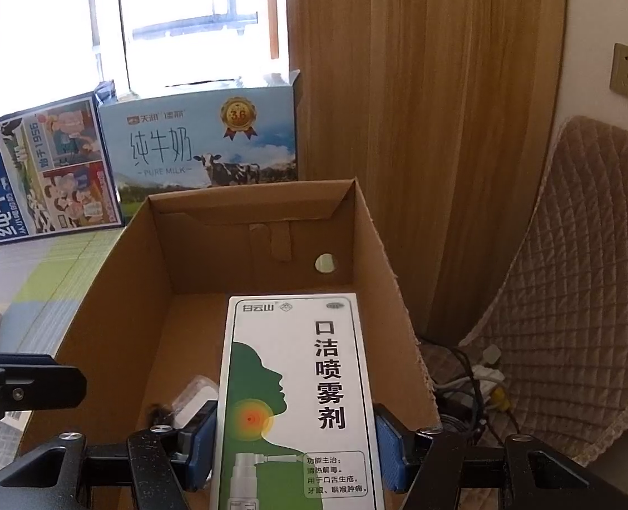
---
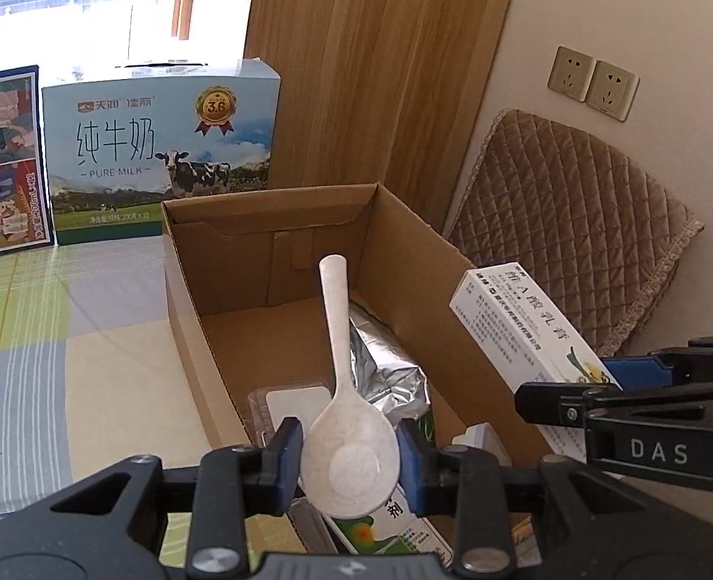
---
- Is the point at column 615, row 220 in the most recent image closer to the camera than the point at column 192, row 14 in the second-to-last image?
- Yes.
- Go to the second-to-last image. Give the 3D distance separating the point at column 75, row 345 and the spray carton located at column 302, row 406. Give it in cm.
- Approximately 18.8 cm.
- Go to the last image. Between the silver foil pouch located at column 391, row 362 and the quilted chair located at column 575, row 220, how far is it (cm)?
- Approximately 48.0 cm.
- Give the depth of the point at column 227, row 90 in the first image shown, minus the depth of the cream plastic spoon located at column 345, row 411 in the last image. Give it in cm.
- 33.0 cm.
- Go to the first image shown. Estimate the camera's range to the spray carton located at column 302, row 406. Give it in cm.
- Approximately 12.3 cm.
